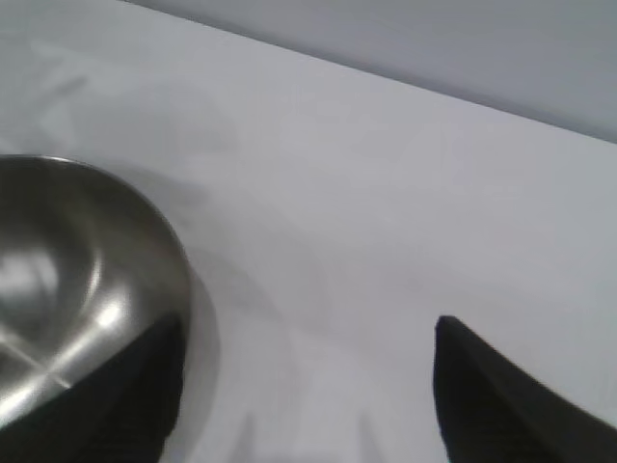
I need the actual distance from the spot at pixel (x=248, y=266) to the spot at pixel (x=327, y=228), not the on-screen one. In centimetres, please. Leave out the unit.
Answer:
6.8
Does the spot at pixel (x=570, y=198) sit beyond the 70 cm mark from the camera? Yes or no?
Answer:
No
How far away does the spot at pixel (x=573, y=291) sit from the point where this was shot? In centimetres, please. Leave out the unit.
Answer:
36.1
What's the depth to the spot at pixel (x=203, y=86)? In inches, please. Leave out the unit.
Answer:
18.3
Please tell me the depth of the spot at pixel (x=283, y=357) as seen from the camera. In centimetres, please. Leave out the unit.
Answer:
33.3
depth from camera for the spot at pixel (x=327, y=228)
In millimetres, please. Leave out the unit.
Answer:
385
